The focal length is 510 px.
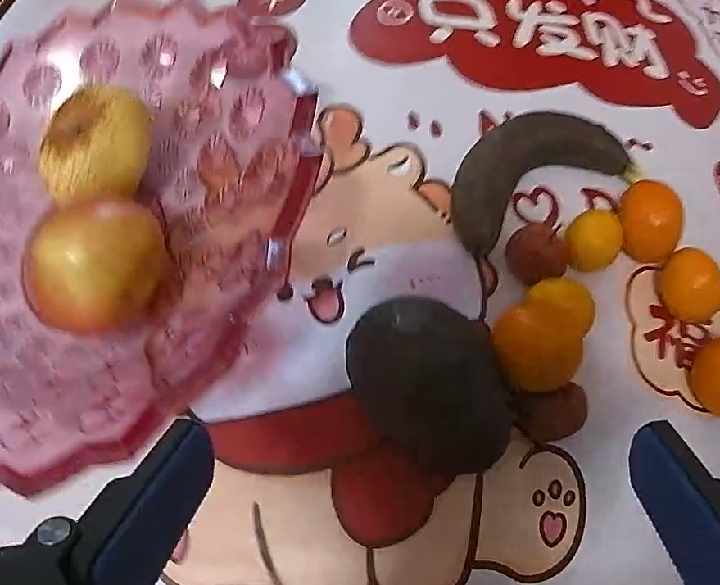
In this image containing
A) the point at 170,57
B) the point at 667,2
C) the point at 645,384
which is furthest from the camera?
the point at 667,2

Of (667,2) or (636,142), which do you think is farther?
(667,2)

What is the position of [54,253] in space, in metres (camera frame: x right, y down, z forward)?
(-0.128, -0.015, 0.182)

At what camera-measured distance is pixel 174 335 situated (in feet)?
0.682

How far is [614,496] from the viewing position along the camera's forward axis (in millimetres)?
208

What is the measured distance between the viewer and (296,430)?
0.224 meters

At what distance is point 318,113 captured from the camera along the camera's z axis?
0.979 ft

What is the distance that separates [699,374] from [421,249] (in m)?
0.161

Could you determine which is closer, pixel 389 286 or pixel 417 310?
pixel 417 310

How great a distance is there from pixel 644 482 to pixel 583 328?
0.136m

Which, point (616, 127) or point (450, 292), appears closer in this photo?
point (450, 292)

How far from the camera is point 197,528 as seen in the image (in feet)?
0.672

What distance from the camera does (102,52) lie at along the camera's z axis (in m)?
0.262

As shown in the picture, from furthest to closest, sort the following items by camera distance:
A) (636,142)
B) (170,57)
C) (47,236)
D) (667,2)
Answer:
(667,2)
(636,142)
(170,57)
(47,236)

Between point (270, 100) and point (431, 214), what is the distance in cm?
10.5

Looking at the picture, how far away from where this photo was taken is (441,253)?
0.260 m

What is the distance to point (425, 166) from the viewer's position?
0.282 m

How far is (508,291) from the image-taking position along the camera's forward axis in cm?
25.1

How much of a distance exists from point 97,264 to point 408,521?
172 millimetres

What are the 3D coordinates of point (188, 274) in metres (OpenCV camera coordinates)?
(-0.086, -0.008, 0.242)

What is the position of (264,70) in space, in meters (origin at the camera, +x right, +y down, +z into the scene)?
(-0.049, -0.108, 0.228)

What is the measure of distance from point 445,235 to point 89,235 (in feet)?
0.577

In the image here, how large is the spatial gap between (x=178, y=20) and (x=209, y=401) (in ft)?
0.695
